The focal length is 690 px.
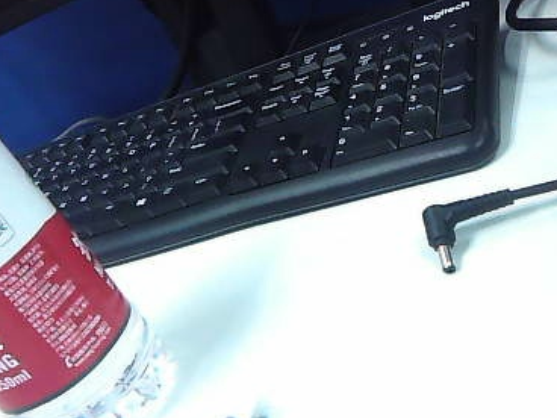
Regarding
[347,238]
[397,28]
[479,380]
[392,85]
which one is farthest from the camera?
[397,28]

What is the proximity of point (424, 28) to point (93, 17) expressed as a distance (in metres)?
0.348

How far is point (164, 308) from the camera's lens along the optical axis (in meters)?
0.358

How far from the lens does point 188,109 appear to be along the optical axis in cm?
48.8

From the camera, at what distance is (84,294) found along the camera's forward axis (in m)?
0.270

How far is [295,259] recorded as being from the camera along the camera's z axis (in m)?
0.335

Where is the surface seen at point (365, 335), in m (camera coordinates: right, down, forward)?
(0.034, 0.049, 0.271)

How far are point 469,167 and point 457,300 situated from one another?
0.081 m

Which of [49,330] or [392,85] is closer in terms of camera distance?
[49,330]

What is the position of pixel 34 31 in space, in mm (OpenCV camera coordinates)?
(-232, -169, 656)

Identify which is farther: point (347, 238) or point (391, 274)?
point (347, 238)

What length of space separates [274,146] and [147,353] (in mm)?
150

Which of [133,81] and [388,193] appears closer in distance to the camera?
[388,193]

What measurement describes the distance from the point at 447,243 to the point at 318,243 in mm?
80

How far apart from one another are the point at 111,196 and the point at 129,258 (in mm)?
53

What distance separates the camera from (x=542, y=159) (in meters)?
0.302

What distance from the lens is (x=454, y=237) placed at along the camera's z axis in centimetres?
27.6

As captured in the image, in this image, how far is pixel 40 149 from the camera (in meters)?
0.583

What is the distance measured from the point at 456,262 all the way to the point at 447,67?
12.7 cm

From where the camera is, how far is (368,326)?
27.3 centimetres

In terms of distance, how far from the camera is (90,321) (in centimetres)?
27.0

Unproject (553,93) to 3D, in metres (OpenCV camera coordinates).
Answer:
(0.139, -0.058, 0.339)

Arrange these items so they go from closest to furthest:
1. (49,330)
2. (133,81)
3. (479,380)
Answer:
(479,380)
(49,330)
(133,81)
